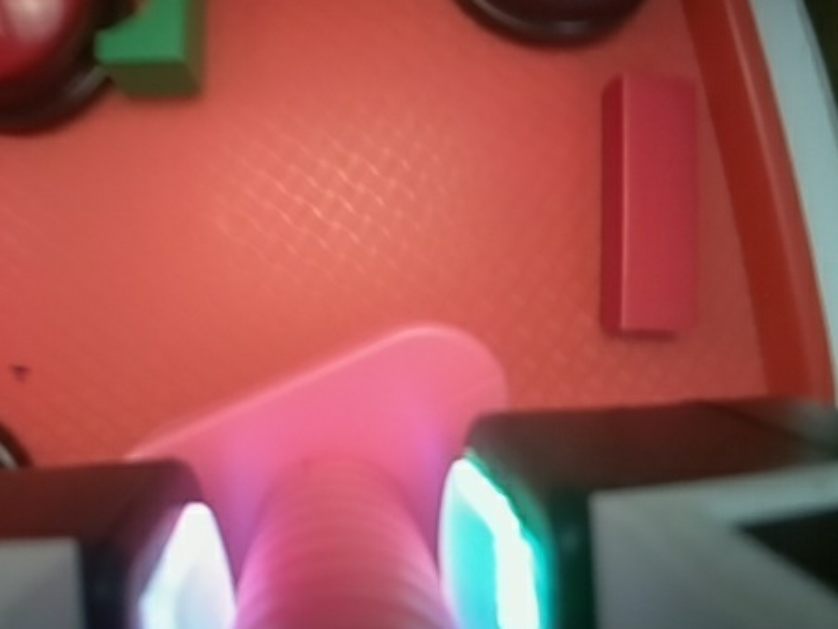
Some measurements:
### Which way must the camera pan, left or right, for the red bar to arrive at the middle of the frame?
Right

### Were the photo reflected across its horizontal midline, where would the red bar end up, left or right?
Right

